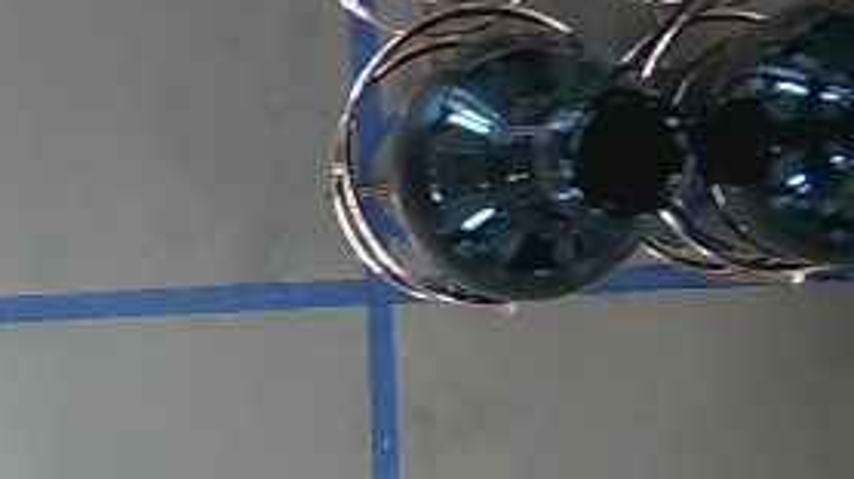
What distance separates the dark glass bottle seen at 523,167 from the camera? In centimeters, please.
30.7 cm
